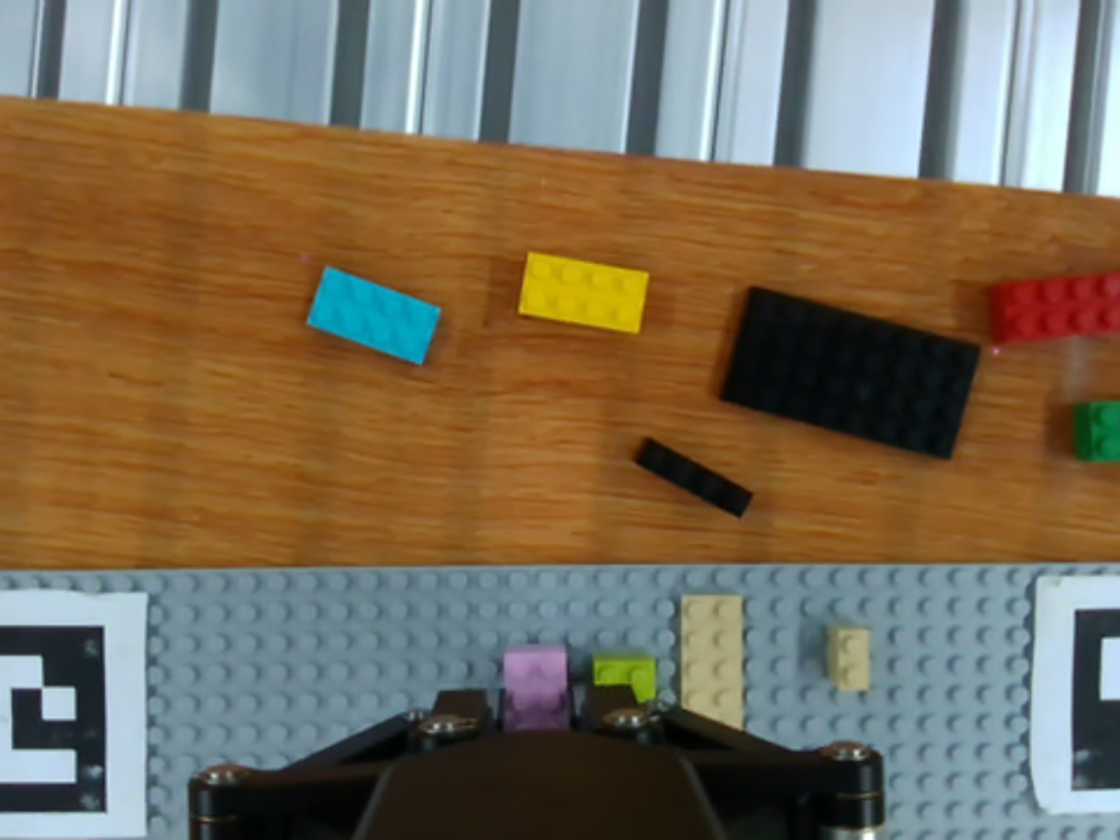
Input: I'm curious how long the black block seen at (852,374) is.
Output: 6.3 cm
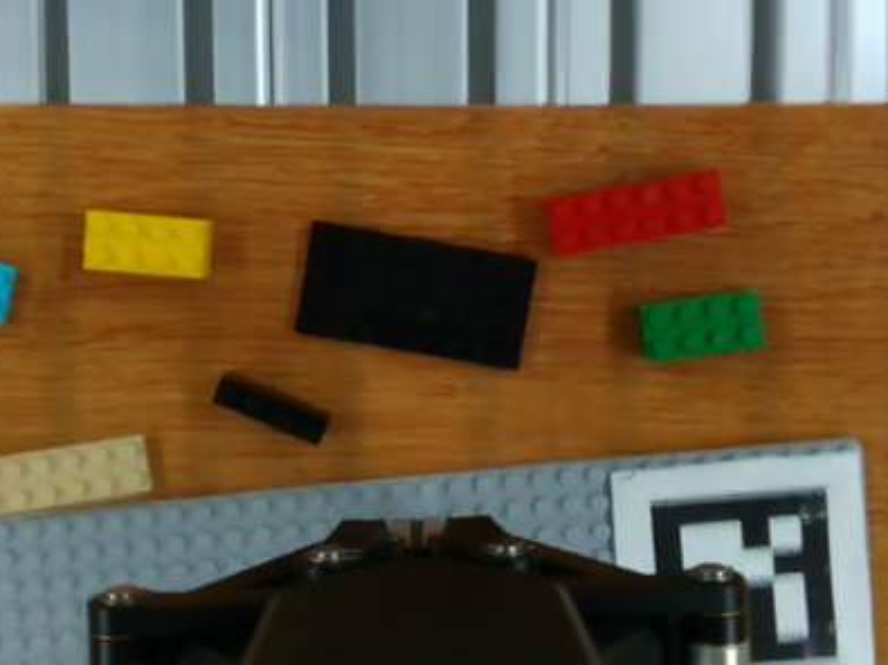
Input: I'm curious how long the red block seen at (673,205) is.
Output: 4.7 cm
